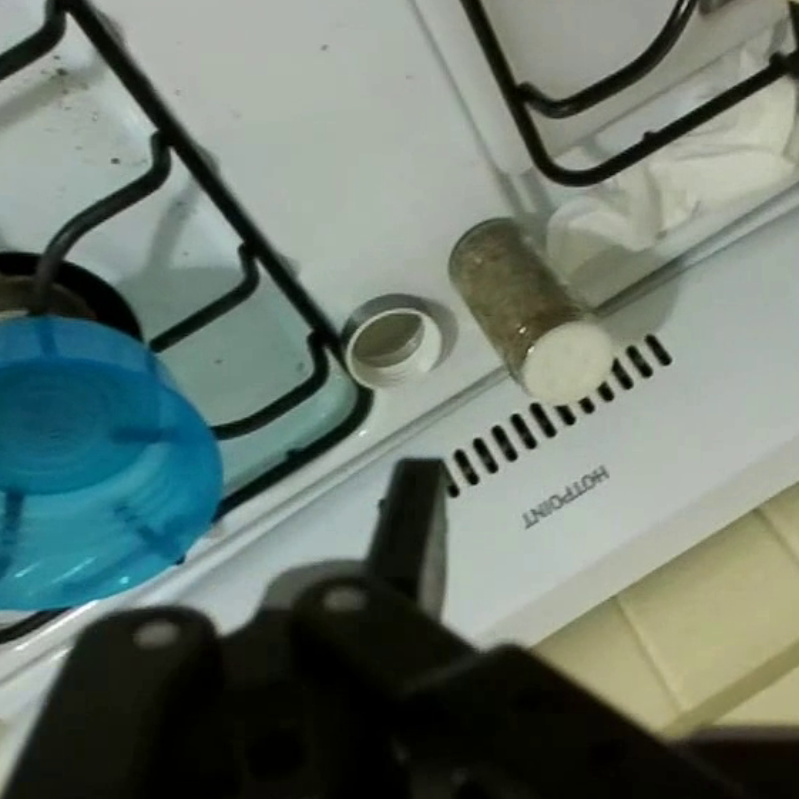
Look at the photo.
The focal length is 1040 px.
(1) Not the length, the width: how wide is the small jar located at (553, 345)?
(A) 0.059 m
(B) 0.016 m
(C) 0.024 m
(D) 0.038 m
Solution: D
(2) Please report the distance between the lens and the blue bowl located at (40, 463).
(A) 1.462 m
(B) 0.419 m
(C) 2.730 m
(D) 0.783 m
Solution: B
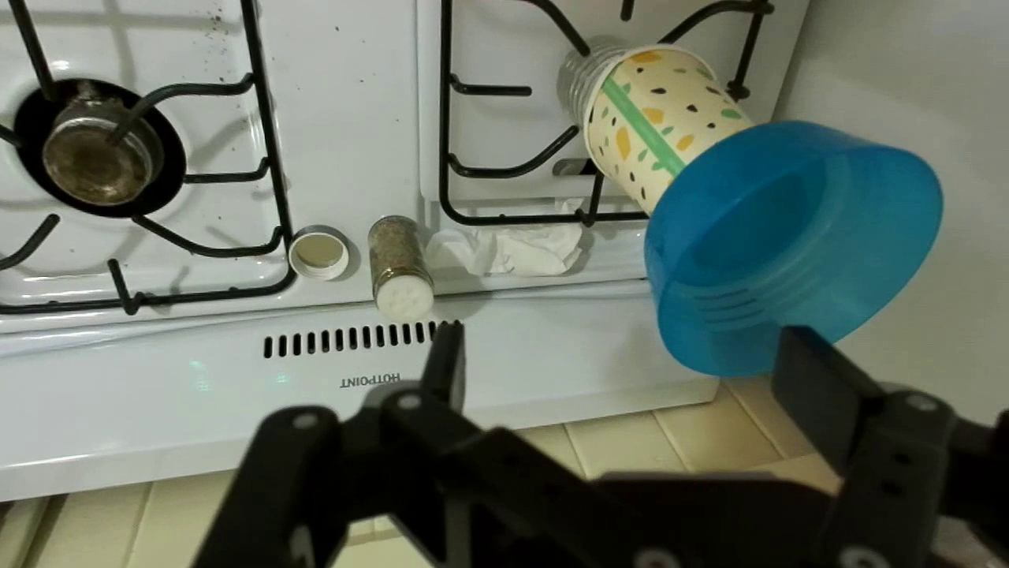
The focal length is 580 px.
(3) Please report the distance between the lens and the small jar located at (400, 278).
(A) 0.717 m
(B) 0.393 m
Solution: B
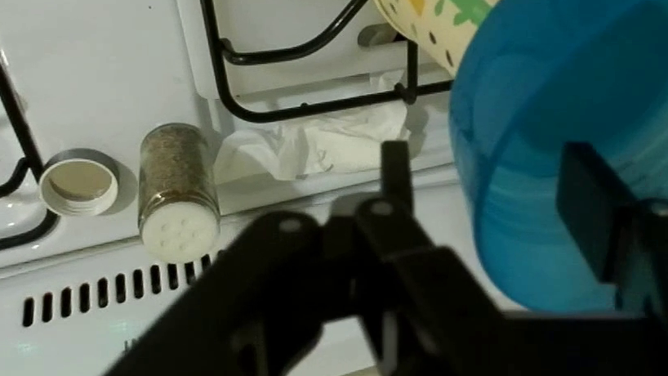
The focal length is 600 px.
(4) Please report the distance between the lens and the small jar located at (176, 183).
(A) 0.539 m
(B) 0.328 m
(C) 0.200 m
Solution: B
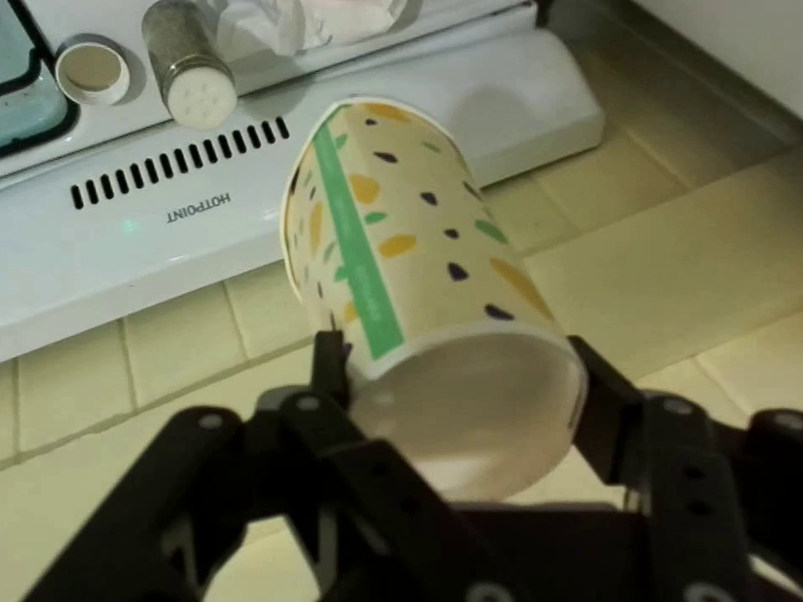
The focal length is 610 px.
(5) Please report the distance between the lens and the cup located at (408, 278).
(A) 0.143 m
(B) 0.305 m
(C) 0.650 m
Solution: A
